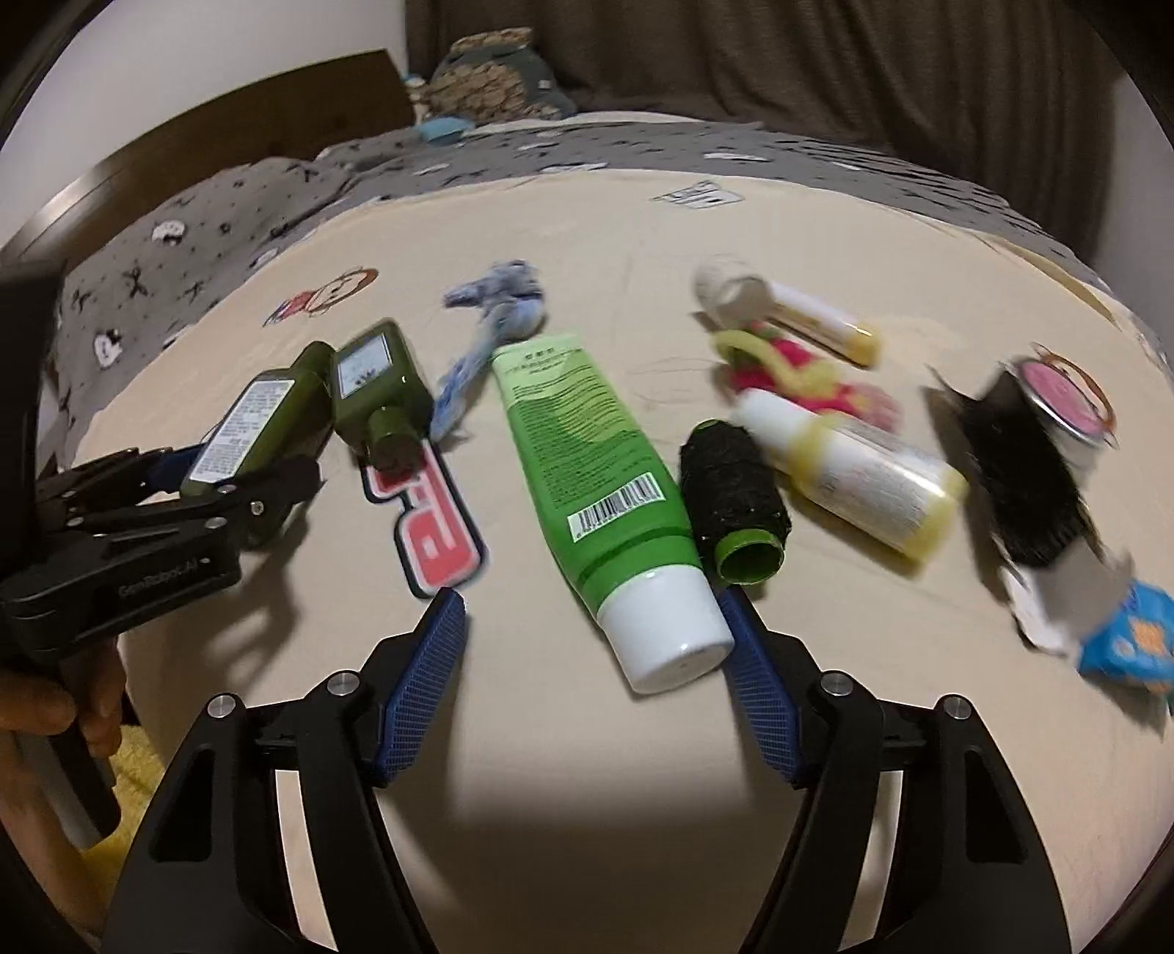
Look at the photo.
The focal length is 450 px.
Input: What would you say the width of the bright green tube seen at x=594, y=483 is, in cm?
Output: The bright green tube seen at x=594, y=483 measures 4.1cm across.
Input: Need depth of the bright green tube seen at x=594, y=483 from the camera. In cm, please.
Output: The camera sees the bright green tube seen at x=594, y=483 at a depth of 13.2cm.
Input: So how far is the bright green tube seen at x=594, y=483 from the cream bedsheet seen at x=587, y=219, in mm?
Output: The bright green tube seen at x=594, y=483 and the cream bedsheet seen at x=587, y=219 are 301mm apart.
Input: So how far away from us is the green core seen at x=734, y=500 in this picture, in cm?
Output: In this image, the depth of the green core seen at x=734, y=500 is roughly 11.2cm.
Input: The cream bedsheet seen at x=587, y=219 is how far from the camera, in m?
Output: From the viewpoint of this photo, the cream bedsheet seen at x=587, y=219 is 0.335m away.
